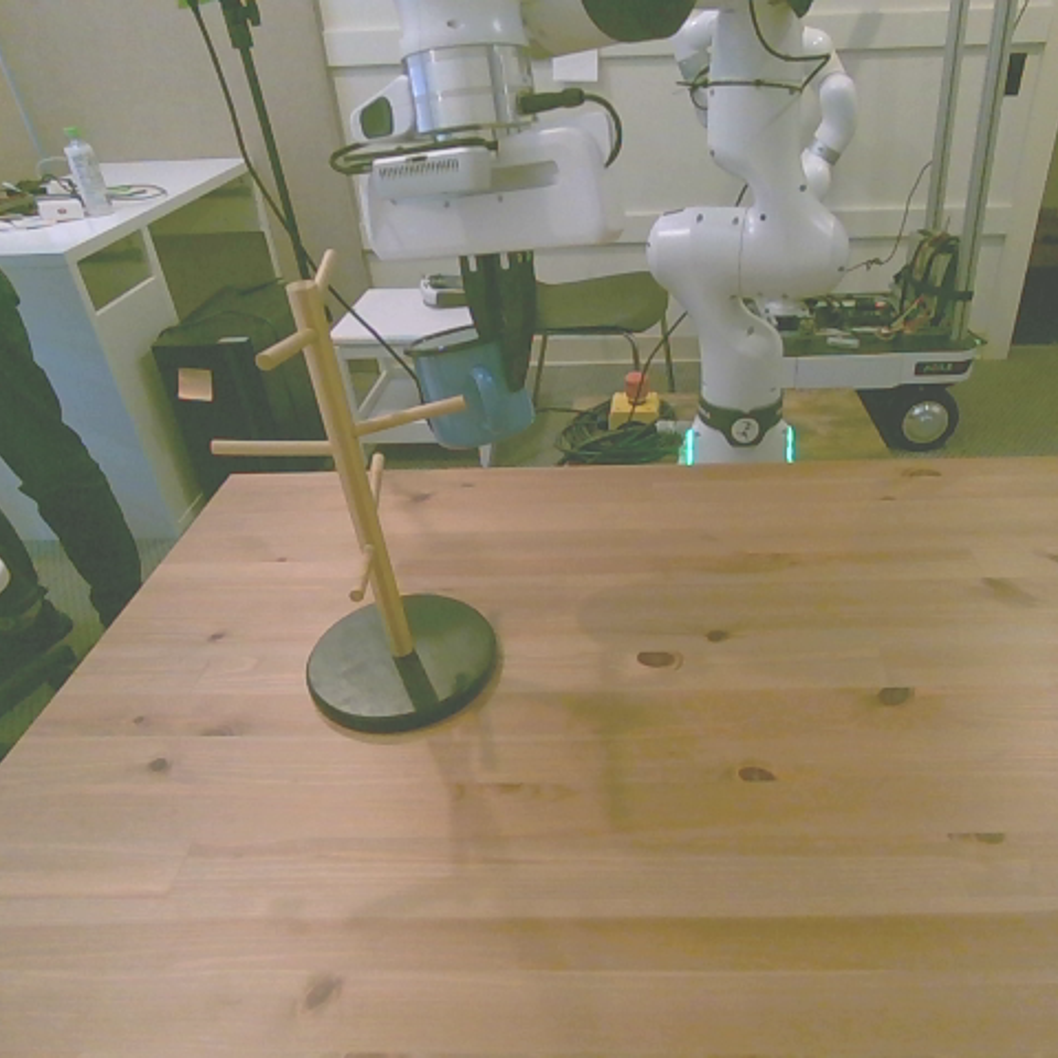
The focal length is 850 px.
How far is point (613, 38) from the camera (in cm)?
59.1
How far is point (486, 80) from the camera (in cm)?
54.1
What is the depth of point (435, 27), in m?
0.53
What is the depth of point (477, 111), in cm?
54.6
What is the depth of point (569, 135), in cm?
54.3
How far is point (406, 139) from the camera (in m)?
0.60
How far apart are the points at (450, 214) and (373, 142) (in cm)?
7.1
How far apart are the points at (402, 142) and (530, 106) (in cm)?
9.6
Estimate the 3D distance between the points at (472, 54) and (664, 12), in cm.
13.4
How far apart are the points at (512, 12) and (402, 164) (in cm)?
12.5
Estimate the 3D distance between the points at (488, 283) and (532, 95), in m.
0.13
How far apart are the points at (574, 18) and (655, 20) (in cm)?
5.7
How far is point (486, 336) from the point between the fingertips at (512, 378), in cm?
3.8
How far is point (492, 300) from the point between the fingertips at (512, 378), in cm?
6.0
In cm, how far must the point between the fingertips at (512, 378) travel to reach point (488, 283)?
7.3
